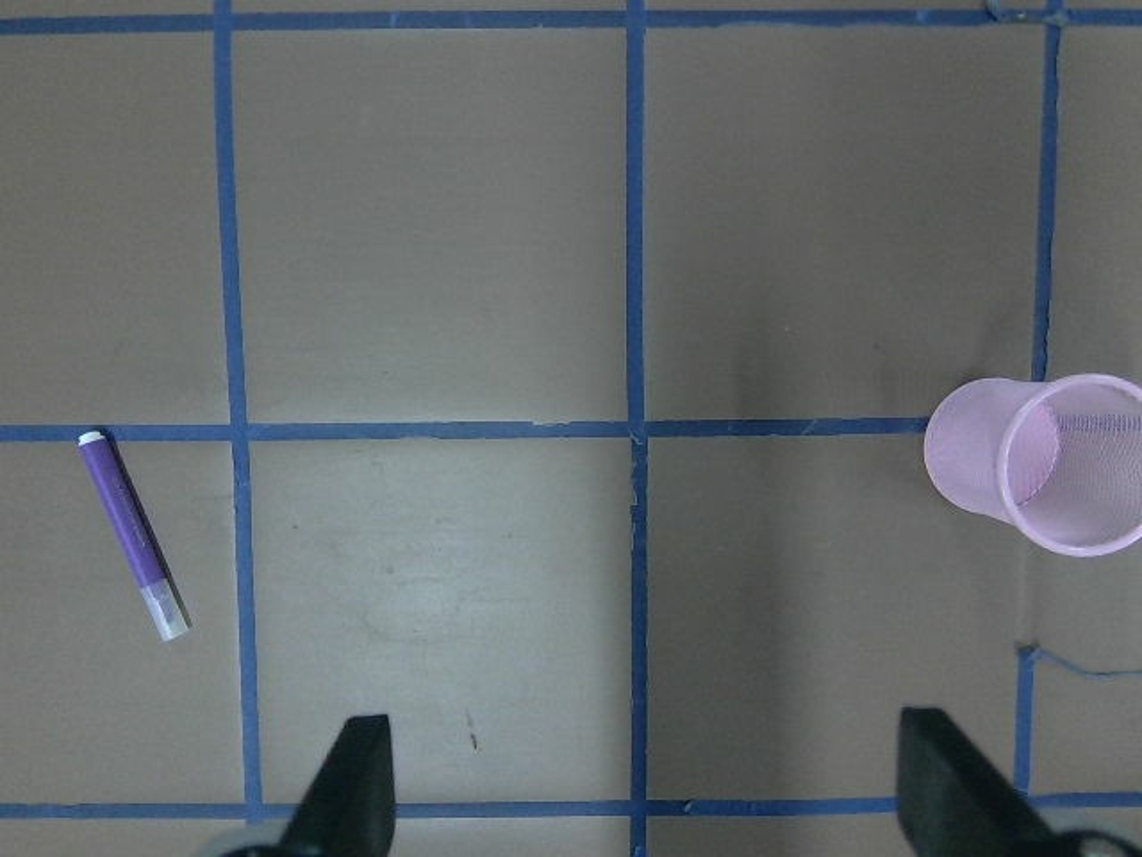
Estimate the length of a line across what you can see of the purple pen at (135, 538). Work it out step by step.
Actual span: about 13.4 cm
Edge pixels: (90, 433), (178, 636)
Span in the image = sqrt((178 - 90)^2 + (636 - 433)^2) = 221 px
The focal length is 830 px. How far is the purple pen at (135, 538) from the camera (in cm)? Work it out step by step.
Depth = focal length * actual span / span in the image = 830 * 13.4 / 221 = 50.3 cm
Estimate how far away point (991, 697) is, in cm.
51.8
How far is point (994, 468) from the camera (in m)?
0.414
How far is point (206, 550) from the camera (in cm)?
50.6
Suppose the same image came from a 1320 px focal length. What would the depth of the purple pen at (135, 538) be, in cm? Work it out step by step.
Depth = focal length * actual span / span in the image = 1320 * 13.4 / 221 = 80.0 cm
